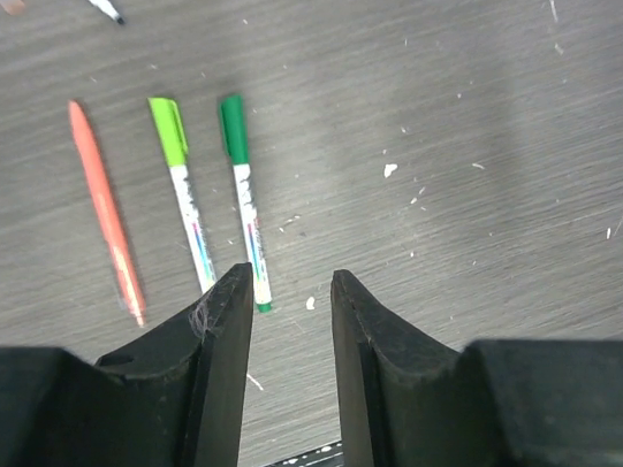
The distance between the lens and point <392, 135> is 30cm.
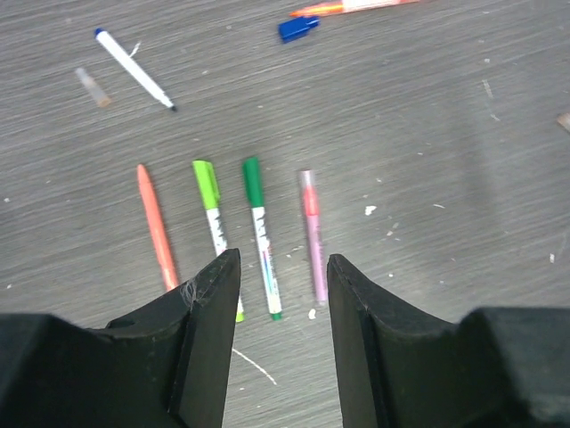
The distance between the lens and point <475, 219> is 32cm.
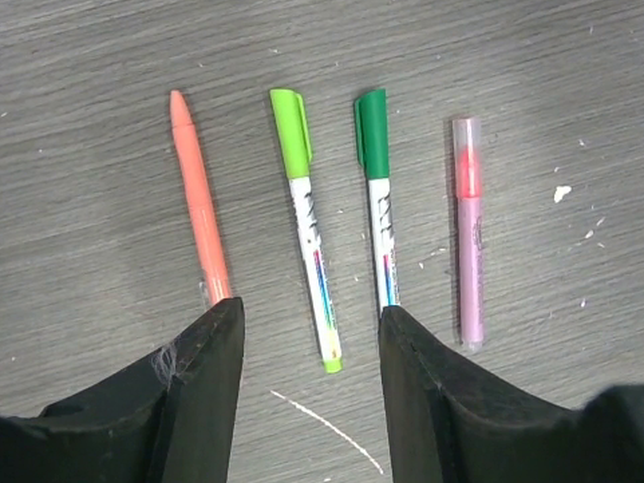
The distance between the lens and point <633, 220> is 28cm.
